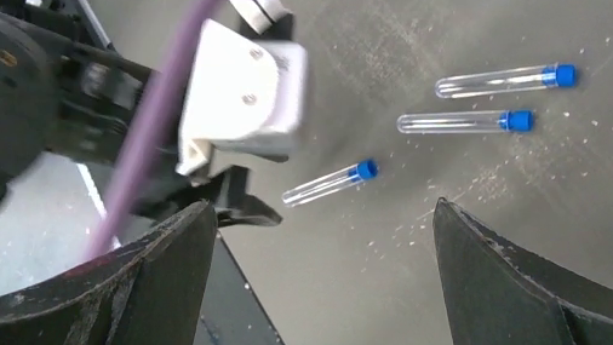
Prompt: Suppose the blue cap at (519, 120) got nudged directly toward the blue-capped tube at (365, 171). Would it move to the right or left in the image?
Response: Left

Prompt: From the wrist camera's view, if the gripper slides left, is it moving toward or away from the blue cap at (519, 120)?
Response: Away from

